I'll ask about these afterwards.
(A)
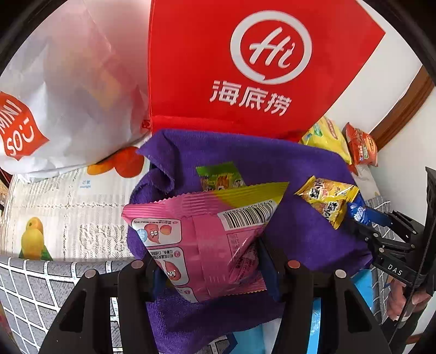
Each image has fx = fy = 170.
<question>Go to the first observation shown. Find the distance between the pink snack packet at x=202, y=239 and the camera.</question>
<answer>83 mm</answer>
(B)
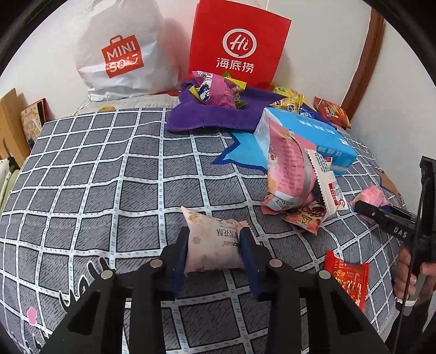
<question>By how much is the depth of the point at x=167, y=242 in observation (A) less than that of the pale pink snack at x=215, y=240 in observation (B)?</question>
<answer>28 mm</answer>
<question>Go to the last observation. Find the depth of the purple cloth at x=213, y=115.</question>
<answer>215 mm</answer>
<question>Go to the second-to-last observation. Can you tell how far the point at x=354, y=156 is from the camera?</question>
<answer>331 mm</answer>
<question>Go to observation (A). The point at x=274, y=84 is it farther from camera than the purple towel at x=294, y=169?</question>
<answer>Nope</answer>
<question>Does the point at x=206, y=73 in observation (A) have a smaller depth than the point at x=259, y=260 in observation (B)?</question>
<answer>Nope</answer>
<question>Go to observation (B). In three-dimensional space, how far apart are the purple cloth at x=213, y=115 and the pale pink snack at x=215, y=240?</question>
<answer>173 mm</answer>
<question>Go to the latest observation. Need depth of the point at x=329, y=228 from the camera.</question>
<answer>155 mm</answer>
